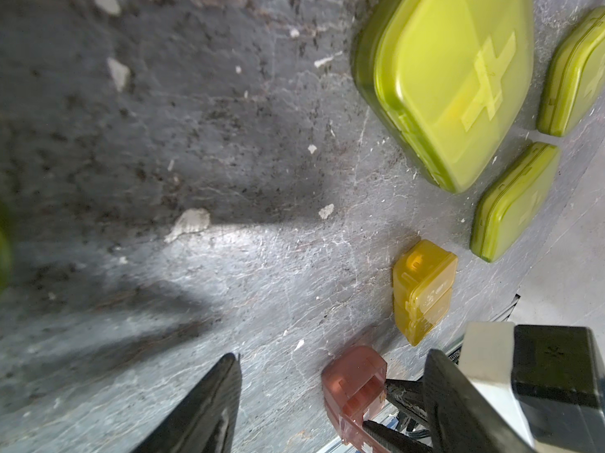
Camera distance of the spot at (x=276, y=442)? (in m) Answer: 0.177 m
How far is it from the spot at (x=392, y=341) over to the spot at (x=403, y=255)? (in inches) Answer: 3.5 in
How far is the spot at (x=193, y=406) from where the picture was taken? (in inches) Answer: 2.9 in
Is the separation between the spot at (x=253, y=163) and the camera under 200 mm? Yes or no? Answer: yes
